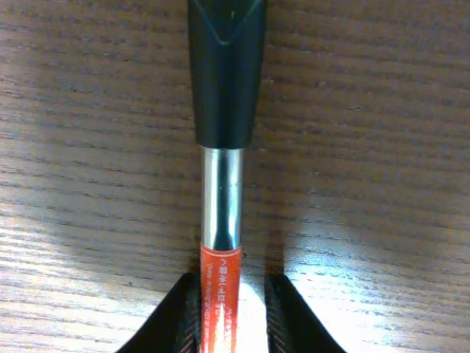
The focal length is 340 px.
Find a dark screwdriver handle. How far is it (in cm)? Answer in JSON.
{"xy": [226, 1], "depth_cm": 6.4}
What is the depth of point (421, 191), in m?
0.09
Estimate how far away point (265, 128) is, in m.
0.08
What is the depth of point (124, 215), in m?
0.09
